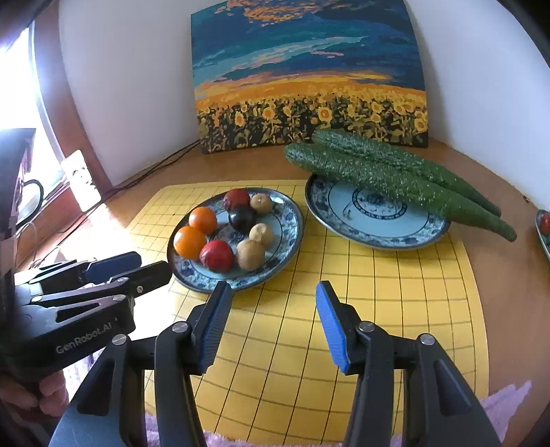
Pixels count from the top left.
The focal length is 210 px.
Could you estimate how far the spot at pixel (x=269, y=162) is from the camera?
About 35.7 cm

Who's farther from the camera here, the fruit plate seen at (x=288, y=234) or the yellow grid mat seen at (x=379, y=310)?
The fruit plate

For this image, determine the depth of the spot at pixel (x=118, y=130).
About 40.3 cm

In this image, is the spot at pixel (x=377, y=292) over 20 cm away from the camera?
Nope

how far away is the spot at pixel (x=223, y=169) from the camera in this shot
About 37.3 cm

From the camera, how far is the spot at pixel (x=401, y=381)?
About 9.6 cm

